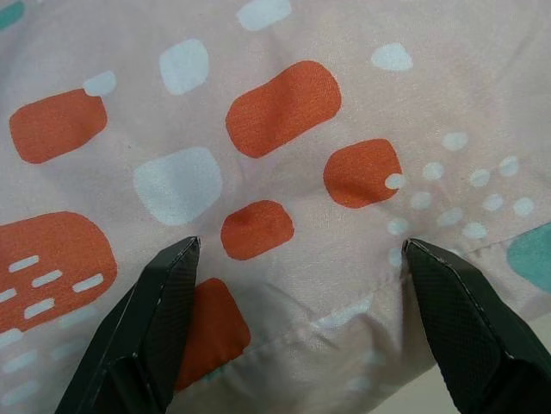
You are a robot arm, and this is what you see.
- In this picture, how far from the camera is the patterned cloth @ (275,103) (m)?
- 0.103 metres from the camera.
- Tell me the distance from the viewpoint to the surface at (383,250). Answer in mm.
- Around 102 millimetres.
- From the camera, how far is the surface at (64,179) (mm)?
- It's 102 millimetres away.
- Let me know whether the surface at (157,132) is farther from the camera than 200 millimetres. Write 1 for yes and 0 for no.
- 0
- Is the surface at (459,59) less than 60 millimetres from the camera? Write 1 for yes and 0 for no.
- 0
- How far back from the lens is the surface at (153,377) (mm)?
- Approximately 72 millimetres.
